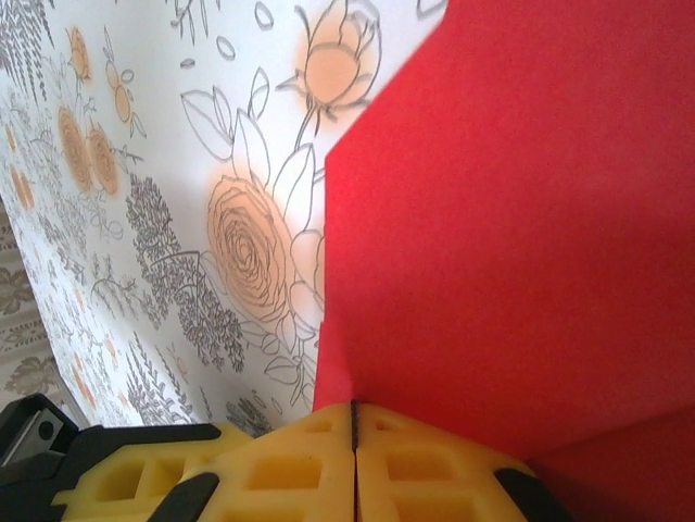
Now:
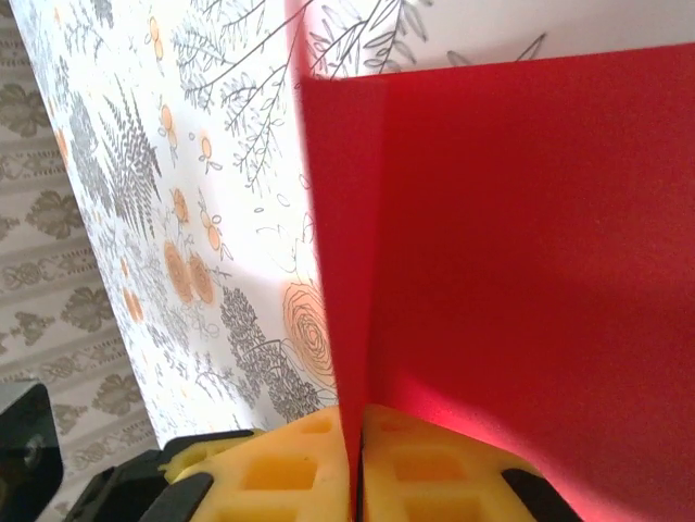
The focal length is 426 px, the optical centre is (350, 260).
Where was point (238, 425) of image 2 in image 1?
[139, 345]
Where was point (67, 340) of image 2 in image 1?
out of view
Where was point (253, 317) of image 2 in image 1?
[167, 218]
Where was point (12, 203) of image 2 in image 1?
out of view
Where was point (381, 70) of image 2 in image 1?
out of view
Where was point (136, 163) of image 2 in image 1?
out of view
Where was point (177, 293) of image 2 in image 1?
[74, 177]
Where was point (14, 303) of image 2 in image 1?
out of view
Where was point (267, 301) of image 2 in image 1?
[187, 199]
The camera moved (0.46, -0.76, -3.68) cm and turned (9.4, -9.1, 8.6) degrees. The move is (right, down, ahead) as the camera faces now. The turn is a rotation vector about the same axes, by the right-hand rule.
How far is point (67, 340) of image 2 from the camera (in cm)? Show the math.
In image 1: out of view, so can't triangulate
Depth: about 60.6 cm
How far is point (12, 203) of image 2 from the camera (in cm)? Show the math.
In image 1: out of view, so can't triangulate
Depth: about 55.9 cm
